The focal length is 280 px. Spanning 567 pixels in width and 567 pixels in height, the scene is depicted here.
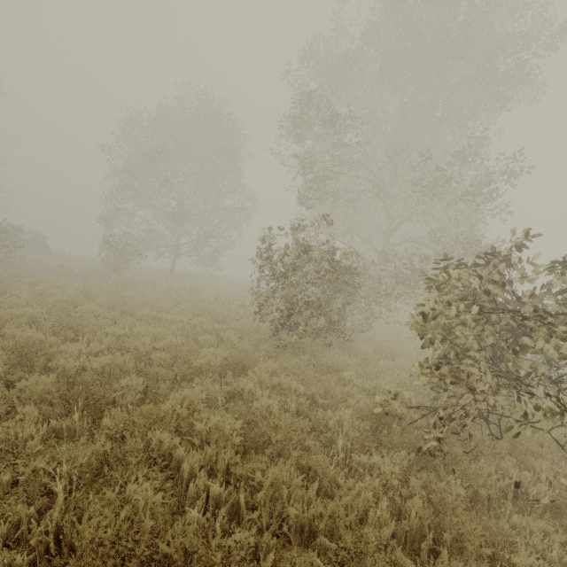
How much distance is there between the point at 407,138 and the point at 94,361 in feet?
60.6

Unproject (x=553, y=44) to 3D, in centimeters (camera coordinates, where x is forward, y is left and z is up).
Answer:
(1101, -1047, 927)

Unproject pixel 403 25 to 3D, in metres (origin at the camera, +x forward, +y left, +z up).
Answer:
(12.60, -5.34, 11.48)

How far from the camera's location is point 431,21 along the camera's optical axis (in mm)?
12805

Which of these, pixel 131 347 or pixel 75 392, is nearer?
pixel 75 392

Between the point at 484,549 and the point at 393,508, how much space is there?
38.5 inches

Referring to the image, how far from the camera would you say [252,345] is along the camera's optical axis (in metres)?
9.08

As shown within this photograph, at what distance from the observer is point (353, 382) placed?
6.91 metres

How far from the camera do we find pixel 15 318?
7.41 meters

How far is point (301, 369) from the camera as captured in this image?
6.34 m

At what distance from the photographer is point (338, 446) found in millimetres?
4098

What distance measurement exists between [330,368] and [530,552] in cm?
476

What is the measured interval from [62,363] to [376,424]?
5.67 meters

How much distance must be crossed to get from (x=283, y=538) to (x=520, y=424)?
3.41m

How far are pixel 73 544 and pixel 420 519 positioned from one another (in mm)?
3380

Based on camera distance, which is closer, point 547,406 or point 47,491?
point 47,491

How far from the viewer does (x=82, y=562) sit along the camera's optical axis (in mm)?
2123

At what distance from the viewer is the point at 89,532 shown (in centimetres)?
213

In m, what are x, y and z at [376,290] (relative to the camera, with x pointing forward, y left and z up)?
(12.59, -4.11, -0.29)

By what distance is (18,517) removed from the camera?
8.47 ft

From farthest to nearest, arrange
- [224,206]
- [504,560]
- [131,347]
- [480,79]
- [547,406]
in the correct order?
[224,206] > [480,79] > [131,347] > [547,406] > [504,560]

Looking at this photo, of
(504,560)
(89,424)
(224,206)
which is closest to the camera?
(504,560)

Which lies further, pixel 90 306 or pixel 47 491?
pixel 90 306
